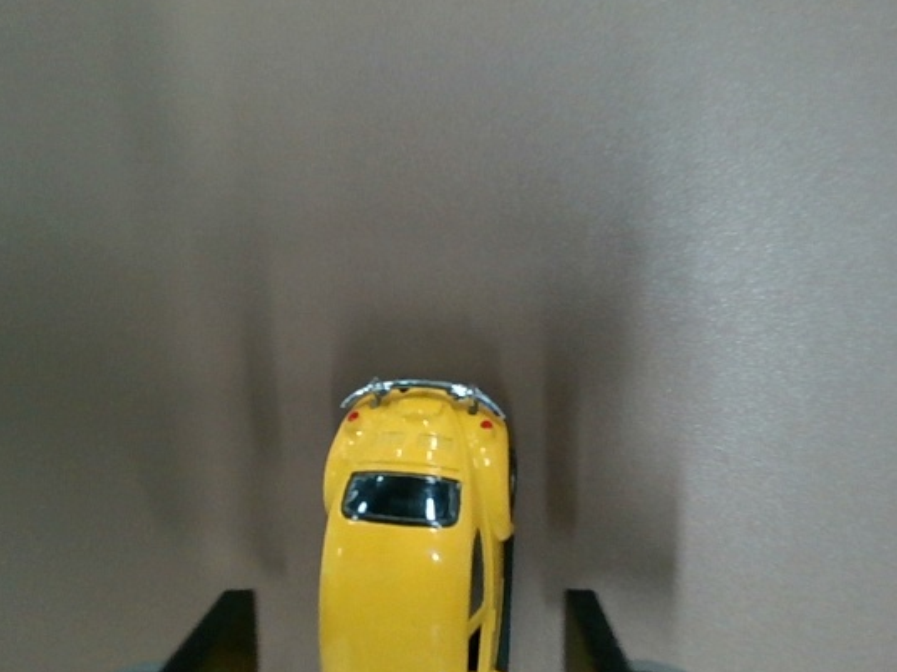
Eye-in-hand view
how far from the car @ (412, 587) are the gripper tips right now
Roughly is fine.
I estimate 3 cm.

